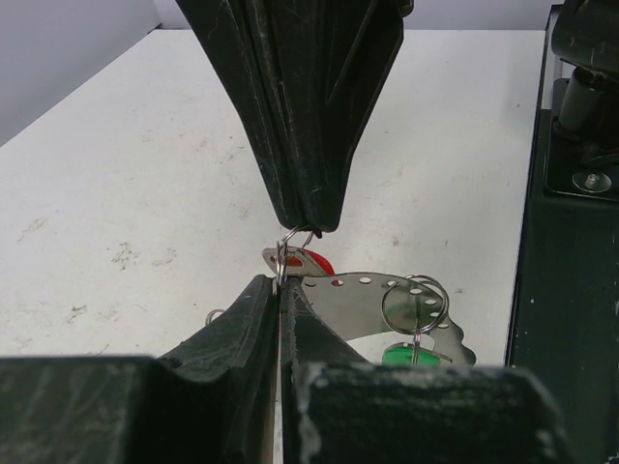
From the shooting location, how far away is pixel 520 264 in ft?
1.125

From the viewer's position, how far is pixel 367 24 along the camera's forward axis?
123mm

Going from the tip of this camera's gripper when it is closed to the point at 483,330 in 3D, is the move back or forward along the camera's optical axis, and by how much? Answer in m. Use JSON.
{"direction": "forward", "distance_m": 0.161}

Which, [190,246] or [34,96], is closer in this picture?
[190,246]

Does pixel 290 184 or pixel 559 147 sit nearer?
pixel 290 184

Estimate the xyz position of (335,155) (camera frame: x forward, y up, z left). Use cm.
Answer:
(12.6, 2.3, -0.7)

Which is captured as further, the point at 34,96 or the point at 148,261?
the point at 34,96

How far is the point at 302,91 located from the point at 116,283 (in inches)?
13.43

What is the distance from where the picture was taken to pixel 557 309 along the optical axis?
0.311 metres

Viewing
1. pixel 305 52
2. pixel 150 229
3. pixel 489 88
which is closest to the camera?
pixel 305 52

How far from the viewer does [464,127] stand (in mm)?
473

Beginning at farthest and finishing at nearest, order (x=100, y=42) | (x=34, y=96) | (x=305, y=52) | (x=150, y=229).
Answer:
1. (x=100, y=42)
2. (x=34, y=96)
3. (x=150, y=229)
4. (x=305, y=52)

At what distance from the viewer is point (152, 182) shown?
0.490m

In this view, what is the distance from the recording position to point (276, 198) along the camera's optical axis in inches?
5.25

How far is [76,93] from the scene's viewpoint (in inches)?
27.09

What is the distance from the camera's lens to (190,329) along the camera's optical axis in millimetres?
344

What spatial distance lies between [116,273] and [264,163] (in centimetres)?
32.6

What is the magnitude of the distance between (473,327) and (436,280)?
1.81 inches

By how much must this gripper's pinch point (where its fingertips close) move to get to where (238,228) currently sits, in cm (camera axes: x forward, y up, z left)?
(26.6, 2.2, 6.0)

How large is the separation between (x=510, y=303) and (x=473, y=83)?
321 millimetres

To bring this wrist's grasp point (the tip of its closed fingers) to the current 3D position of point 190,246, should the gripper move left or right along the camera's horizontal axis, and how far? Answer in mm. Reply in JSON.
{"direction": "left", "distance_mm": 107}

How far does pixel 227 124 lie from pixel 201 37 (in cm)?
45.2

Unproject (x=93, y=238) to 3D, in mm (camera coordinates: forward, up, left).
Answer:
(437, -7, 232)

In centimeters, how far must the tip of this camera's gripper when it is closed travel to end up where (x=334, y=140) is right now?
5.5

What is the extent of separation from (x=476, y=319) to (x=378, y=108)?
30.3 cm

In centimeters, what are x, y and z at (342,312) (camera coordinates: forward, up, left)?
(15.2, -2.9, -1.2)

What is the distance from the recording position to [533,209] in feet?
1.241
